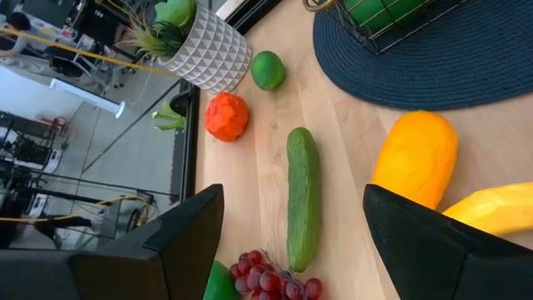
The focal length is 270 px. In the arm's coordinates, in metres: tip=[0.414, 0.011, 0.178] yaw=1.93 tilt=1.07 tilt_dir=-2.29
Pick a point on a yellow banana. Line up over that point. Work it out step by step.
Yellow banana: pixel (495, 209)
Going straight down, the gripper lands at: (422, 257)
Error right in the picture ≈ 0.061 m
Error up in the picture ≈ 0.019 m
Picture right, in the arm's axes = (cos(yaw), sin(yaw)) = (cos(1.93), sin(1.93)) = (-0.352, 0.936)
Picture up, in the arm's axes = (-sin(yaw), cos(yaw)) = (-0.936, -0.352)
Move = error right × picture right + error up × picture up = 0.061 × (-0.352, 0.936) + 0.019 × (-0.936, -0.352) = (-0.039, 0.050) m
New position = tip + move = (0.414, 0.011) + (-0.039, 0.050) = (0.375, 0.061) m
Distance to move = √((-0.039)² + 0.050²) = 0.063 m
Lined up already (within 0.02 m)? 0.063 ≥ 0.02, so no
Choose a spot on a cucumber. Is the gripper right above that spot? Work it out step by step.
Cucumber: pixel (302, 152)
Going straight down, the gripper lands at: (422, 257)
Error right in the picture ≈ -0.086 m
Error up in the picture ≈ 0.119 m
Picture right, in the arm's axes = (cos(yaw), sin(yaw)) = (cos(1.93), sin(1.93)) = (-0.352, 0.936)
Picture up, in the arm's axes = (-sin(yaw), cos(yaw)) = (-0.936, -0.352)
Move = error right × picture right + error up × picture up = -0.086 × (-0.352, 0.936) + 0.119 × (-0.936, -0.352) = (-0.081, -0.122) m
New position = tip + move = (0.414, 0.011) + (-0.081, -0.122) = (0.333, -0.111) m
Distance to move = √((-0.081)² + (-0.122)²) = 0.146 m
Lined up (within 0.02 m)? 0.146 ≥ 0.02, so no
